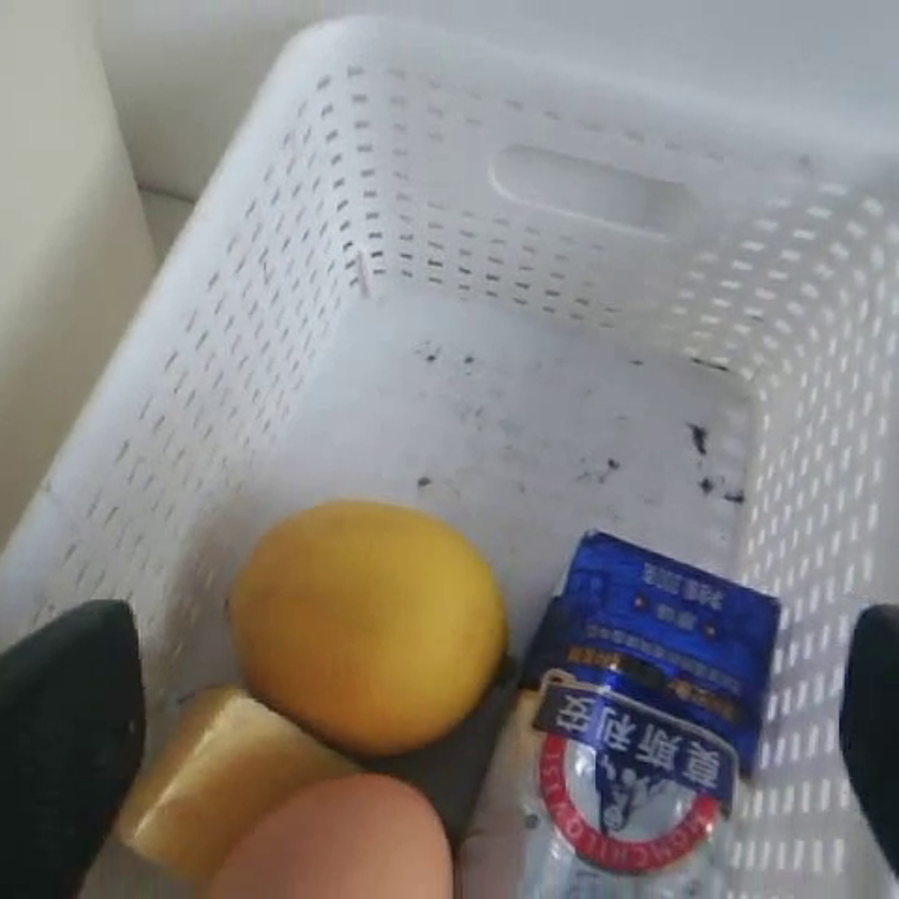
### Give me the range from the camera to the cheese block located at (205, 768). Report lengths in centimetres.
About 17.5 cm.

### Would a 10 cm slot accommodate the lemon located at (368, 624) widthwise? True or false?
True.

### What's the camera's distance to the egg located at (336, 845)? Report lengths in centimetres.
Close to 15.9 cm.

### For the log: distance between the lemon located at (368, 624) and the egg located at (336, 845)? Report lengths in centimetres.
They're about 4.0 cm apart.

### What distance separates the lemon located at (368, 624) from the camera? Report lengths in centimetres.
Estimated at 18.4 cm.

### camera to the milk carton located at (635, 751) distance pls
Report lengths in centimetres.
Depth: 17.9 cm.

